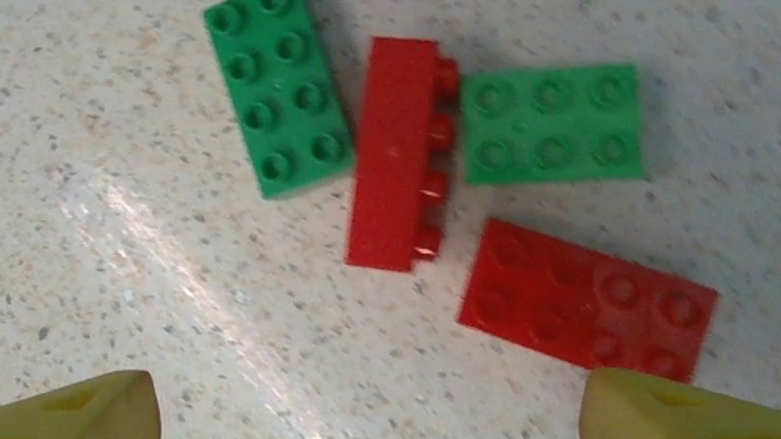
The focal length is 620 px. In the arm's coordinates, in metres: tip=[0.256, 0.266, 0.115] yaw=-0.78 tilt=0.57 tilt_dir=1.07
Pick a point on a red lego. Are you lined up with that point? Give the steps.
Red lego: at (586, 308)
Going straight down, the gripper lands at: (423, 308)
Offset right in the image ≈ 0.045 m
Offset up in the image ≈ 0.003 m
Image right, in the arm's axes = (cos(yaw), sin(yaw)) = (cos(-0.78), sin(-0.78)) = (0.711, -0.703)
Image up, in the arm's axes = (-sin(yaw), cos(yaw)) = (0.703, 0.711)
Move = offset right × image right + offset up × image up = 0.045 × (0.711, -0.703) + 0.003 × (0.703, 0.711) = (0.034, -0.030) m
Target = tip + move = (0.256, 0.266) + (0.034, -0.030) = (0.290, 0.236) m
Length of the move = √(0.034² + (-0.030)²) = 0.045 m
Lined up (within 0.02 m)? 0.045 ≥ 0.02, so no
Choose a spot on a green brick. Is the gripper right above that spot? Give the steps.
Green brick: at (270, 53)
Going straight down, the gripper lands at: (423, 308)
Offset right in the image ≈ -0.044 m
Offset up in the image ≈ 0.079 m
Image right, in the arm's axes = (cos(yaw), sin(yaw)) = (cos(-0.78), sin(-0.78)) = (0.711, -0.703)
Image up, in the arm's axes = (-sin(yaw), cos(yaw)) = (0.703, 0.711)
Move = offset right × image right + offset up × image up = -0.044 × (0.711, -0.703) + 0.079 × (0.703, 0.711) = (0.024, 0.087) m
Target = tip + move = (0.256, 0.266) + (0.024, 0.087) = (0.280, 0.353) m
Length of the move = √(0.024² + 0.087²) = 0.090 m
Lined up (within 0.02 m)? 0.090 ≥ 0.02, so no
